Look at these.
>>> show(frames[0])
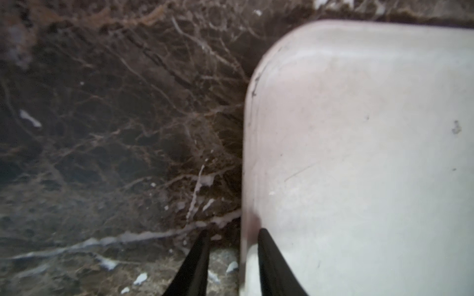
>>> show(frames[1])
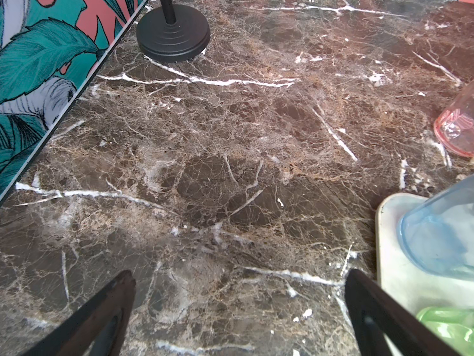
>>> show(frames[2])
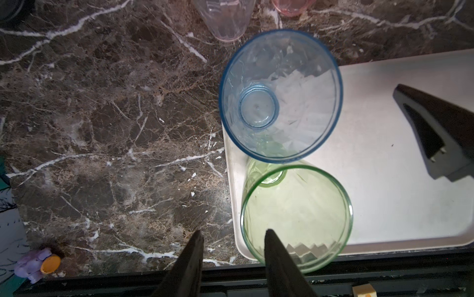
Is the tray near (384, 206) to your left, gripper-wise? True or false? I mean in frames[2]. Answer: false
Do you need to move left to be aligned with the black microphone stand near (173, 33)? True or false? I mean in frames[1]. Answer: true
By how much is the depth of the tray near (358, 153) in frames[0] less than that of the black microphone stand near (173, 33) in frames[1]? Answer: 232mm
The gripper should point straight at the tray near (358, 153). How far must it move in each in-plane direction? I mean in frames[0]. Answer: 72mm to the right, 41mm up
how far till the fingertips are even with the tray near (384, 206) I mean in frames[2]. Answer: 130mm
